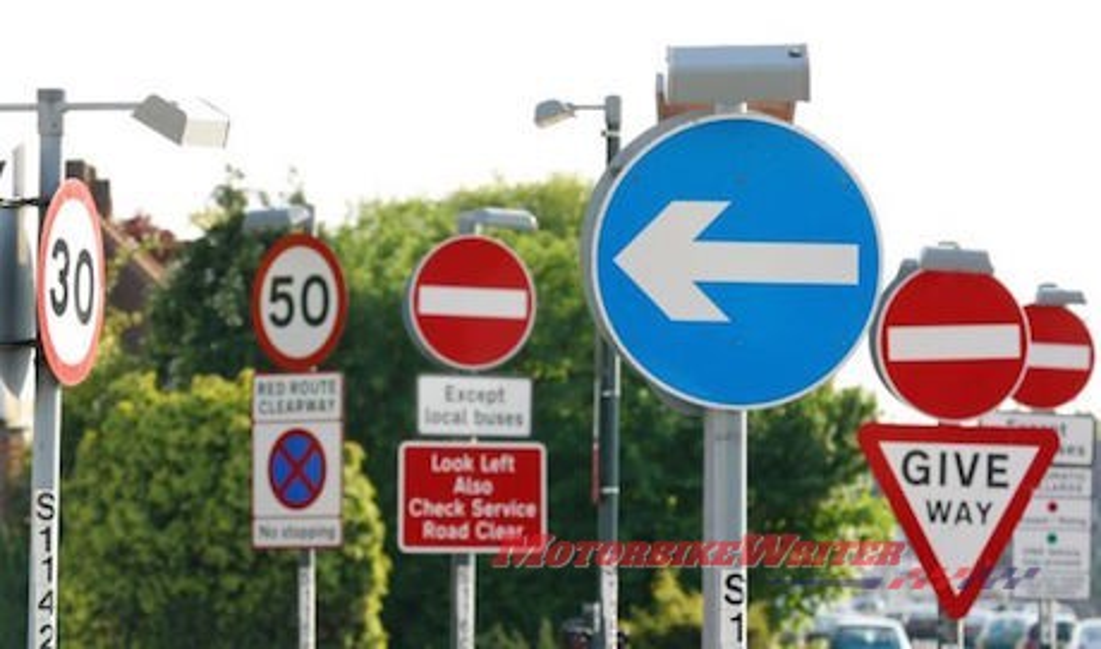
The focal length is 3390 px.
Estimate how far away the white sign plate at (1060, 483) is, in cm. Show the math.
Edges: (1039, 486), (1092, 485)
True size ≈ 29.3 cm
Size in pixels = sqrt((1092 - 1039)^2 + (486 - 485)^2) = 53 px
Distance = focal length * true size / size in pixels = 3390 * 29.3 / 53 = 1874.1 cm
